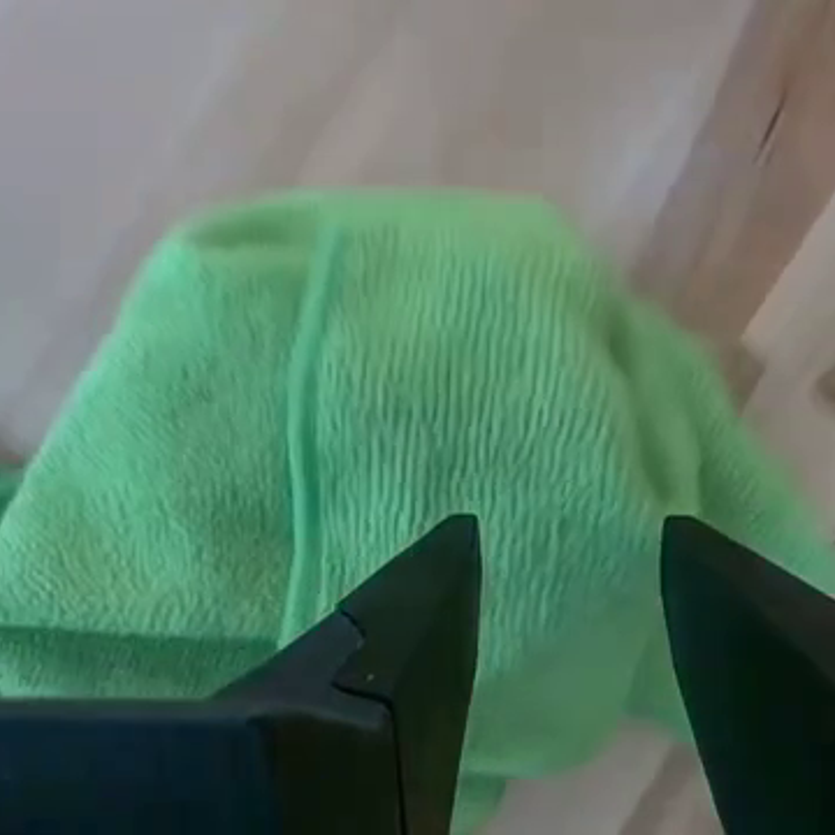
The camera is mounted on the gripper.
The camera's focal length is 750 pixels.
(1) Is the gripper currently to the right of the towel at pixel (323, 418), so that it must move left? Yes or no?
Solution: yes
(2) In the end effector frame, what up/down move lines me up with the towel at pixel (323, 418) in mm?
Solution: The towel at pixel (323, 418) is 12 mm up.
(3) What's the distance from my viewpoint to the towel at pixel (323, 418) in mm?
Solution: It's 129 mm away.
